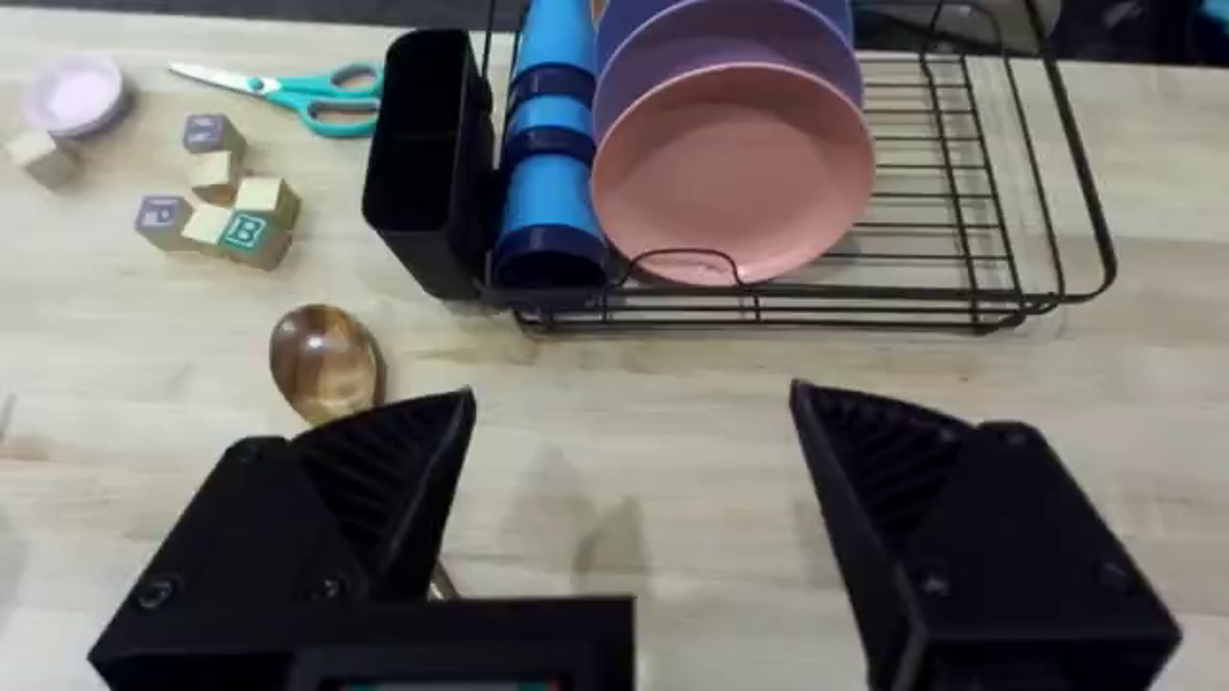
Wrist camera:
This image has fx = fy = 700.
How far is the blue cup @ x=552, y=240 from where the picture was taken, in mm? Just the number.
440
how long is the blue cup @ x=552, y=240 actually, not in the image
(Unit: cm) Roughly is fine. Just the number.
9
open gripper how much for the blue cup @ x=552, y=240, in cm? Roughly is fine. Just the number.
6
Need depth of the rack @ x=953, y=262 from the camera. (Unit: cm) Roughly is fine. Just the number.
54
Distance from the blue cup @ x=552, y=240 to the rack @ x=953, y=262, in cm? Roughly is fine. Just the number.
32
